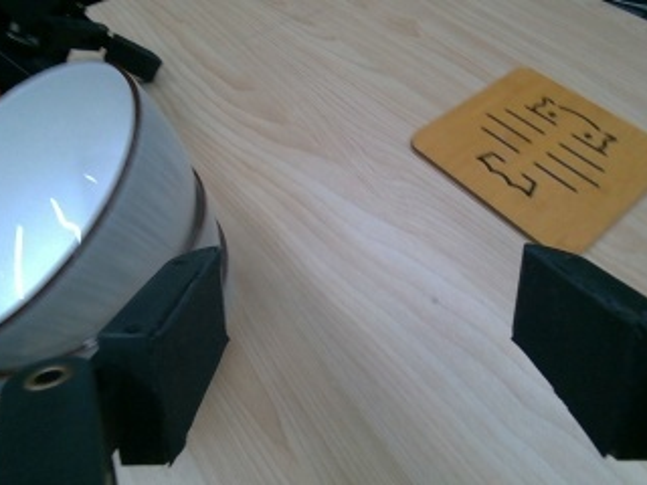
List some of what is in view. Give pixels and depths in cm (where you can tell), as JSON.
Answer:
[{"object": "bowl", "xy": [35, 203]}, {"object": "coaster", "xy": [544, 156], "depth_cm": 30.8}]

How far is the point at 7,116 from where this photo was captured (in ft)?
0.590

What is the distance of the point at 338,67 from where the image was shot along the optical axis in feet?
1.243

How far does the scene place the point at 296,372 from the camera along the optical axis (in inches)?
9.29

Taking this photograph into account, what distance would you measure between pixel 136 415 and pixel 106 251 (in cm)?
8.6

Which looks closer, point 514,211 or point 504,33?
point 514,211

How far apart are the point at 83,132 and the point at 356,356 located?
167 millimetres

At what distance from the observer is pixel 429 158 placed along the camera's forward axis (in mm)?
312

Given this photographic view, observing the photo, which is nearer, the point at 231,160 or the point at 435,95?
the point at 231,160

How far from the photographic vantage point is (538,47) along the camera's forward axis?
1.269ft

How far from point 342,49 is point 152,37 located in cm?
18.0

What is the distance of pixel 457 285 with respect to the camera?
261 millimetres

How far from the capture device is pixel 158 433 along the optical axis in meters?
0.070

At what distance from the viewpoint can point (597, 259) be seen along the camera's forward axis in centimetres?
26.7

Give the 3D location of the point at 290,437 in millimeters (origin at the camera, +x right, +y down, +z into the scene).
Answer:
(-17, 97, 219)

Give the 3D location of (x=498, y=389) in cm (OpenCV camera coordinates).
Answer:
(9.2, 7.7, 22.7)

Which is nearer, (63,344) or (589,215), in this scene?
(63,344)

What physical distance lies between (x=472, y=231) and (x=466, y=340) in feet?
0.245
